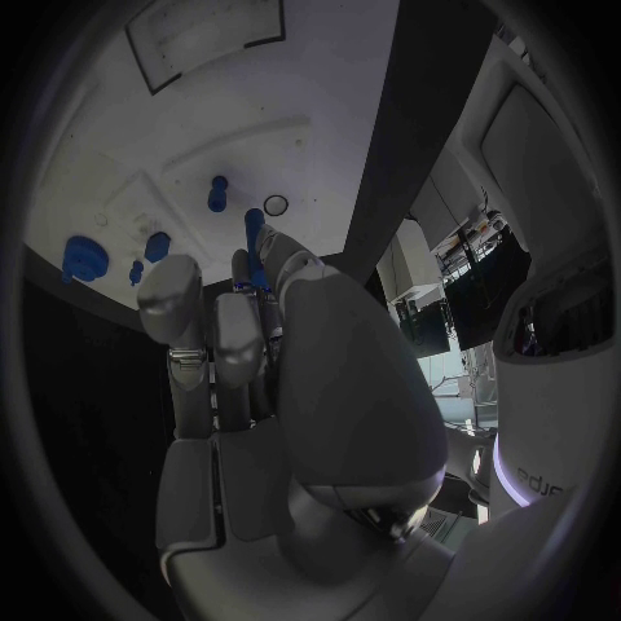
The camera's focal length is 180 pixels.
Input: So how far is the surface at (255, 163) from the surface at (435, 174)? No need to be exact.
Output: 115 centimeters
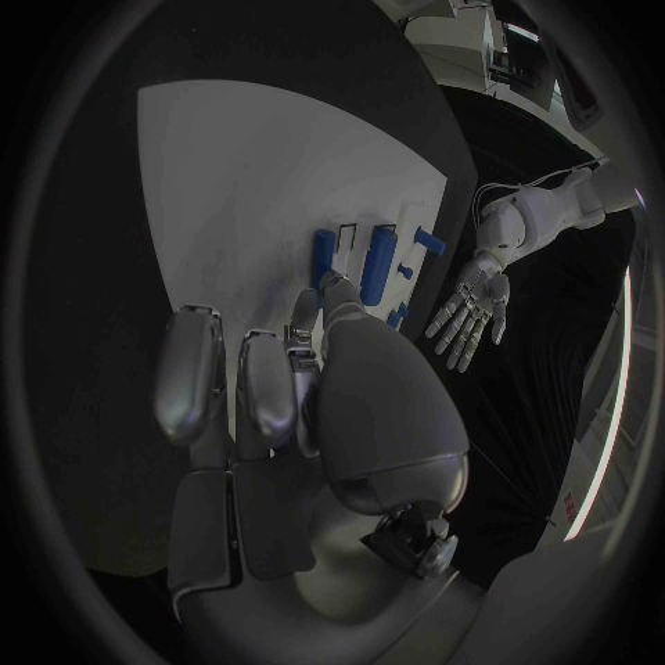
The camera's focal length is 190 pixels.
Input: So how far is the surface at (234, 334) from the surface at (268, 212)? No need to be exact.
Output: 7 centimeters
